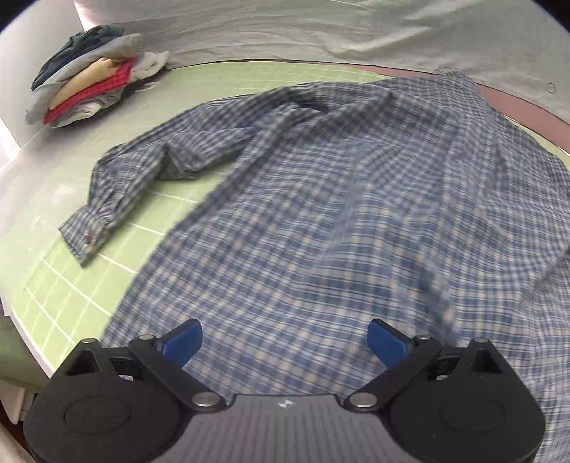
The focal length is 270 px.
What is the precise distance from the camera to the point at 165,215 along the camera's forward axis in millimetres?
260

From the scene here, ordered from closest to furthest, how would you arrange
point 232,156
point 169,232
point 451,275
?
point 451,275, point 169,232, point 232,156

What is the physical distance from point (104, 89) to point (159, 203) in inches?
16.28

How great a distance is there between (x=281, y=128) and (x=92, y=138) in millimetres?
439

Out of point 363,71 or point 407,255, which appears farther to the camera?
point 363,71

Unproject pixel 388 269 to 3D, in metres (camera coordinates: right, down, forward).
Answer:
(0.079, 0.006, 0.192)

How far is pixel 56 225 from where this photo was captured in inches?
11.10

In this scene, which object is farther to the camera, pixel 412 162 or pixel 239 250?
pixel 412 162

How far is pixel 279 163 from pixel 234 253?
113mm

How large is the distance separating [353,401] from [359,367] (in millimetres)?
109

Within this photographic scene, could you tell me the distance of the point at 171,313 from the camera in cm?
19.4

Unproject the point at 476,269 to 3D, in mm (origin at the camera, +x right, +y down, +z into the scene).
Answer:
(169, 7, 191)

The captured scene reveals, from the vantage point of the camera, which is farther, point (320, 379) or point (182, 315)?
point (182, 315)

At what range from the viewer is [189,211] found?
236 mm

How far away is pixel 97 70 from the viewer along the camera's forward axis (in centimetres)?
34.7

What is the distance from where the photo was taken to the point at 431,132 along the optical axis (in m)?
0.275

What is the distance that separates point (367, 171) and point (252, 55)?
50.4 cm

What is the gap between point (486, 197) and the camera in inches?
8.56

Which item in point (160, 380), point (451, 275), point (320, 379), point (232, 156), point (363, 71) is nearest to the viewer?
point (160, 380)

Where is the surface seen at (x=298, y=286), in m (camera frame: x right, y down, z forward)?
(0.011, 0.019, 0.204)

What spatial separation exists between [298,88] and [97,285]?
0.328m

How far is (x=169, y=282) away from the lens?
210 mm

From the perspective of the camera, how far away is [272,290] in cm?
20.5
